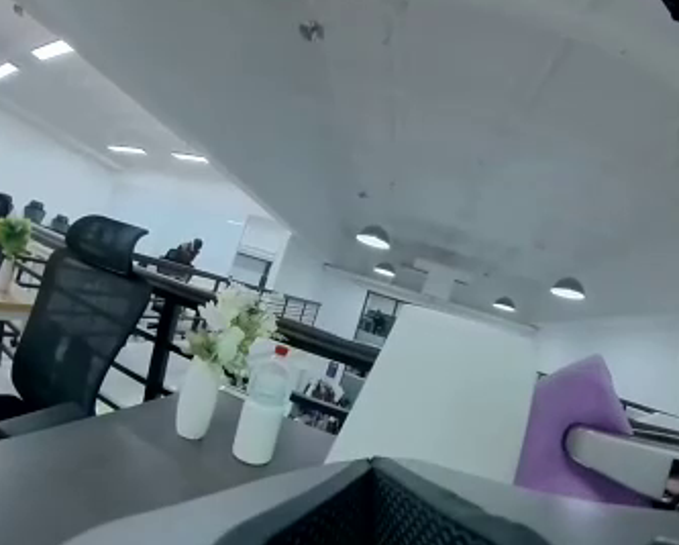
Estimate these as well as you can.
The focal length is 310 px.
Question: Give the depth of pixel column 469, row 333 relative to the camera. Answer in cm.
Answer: Close to 20.5 centimetres.

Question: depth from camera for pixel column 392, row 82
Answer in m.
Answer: About 3.158 metres from the camera.

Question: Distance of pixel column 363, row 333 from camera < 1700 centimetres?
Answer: Yes

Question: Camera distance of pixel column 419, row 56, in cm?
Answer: I'd estimate 272.7 centimetres.

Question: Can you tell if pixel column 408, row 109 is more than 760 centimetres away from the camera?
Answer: No

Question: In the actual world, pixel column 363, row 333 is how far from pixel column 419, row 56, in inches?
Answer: Around 270.6 inches, point to point.

